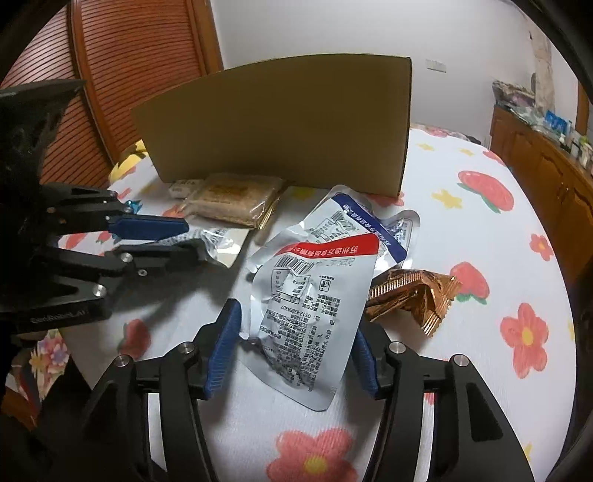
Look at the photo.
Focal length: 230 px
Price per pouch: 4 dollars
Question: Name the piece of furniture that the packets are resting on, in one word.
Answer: Table

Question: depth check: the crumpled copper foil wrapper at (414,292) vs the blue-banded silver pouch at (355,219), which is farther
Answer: blue-banded silver pouch

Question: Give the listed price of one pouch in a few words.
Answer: 4 dollars per pouch

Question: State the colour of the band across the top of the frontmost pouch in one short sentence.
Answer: The band is red.

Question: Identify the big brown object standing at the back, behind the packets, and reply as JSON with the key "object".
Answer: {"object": "cardboard box"}

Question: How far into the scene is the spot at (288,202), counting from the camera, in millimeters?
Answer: 200

